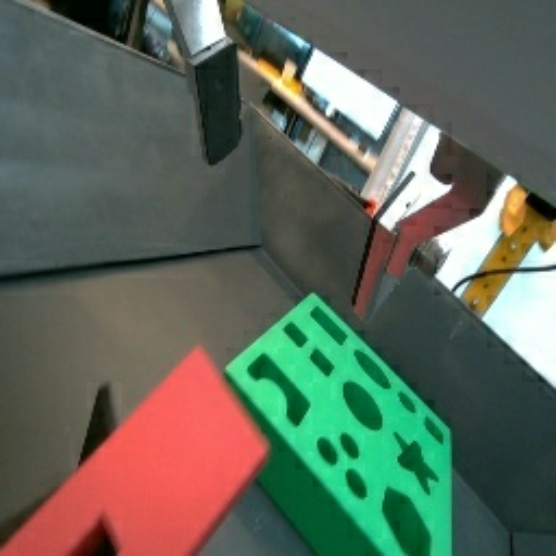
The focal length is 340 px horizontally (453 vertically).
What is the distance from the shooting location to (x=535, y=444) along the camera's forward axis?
1.459ft

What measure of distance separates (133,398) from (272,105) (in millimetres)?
2113

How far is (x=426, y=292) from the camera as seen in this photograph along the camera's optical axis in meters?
0.51

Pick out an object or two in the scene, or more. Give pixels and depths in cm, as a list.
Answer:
- yellow bar [513, 235]: 49.5 cm

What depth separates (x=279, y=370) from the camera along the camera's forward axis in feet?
1.14

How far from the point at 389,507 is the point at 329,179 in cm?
39.5

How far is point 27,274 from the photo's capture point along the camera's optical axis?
1.068 feet

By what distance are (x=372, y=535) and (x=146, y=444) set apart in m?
0.19

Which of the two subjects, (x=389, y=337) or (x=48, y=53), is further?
(x=389, y=337)

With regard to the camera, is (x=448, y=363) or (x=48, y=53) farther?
(x=448, y=363)

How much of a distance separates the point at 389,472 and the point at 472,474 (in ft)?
0.76

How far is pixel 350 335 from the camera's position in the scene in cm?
47.5

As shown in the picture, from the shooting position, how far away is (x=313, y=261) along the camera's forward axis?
0.59 meters

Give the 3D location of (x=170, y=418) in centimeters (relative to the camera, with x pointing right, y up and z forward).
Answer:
(-5.6, -5.8, 18.5)

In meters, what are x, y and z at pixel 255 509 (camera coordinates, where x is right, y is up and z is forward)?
(-0.014, -0.150, 0.291)

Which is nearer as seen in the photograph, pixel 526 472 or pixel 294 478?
pixel 294 478

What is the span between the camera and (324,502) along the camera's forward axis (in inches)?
11.02

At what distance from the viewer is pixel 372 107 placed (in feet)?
4.67
